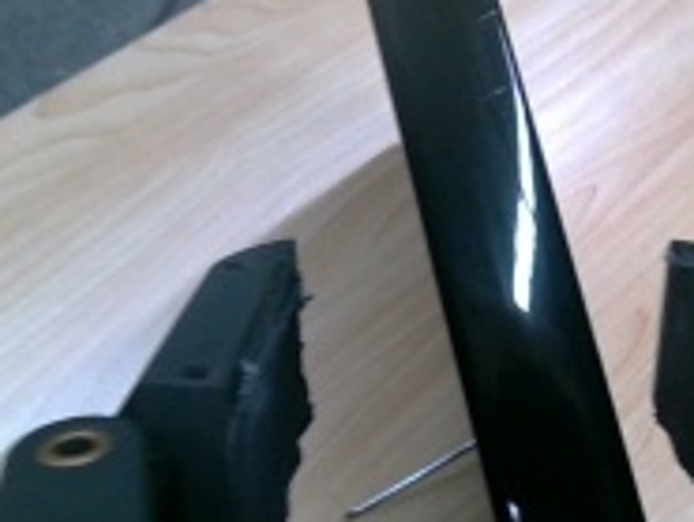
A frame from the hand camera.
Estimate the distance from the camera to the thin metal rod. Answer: 35 centimetres
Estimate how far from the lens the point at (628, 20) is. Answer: 43 centimetres
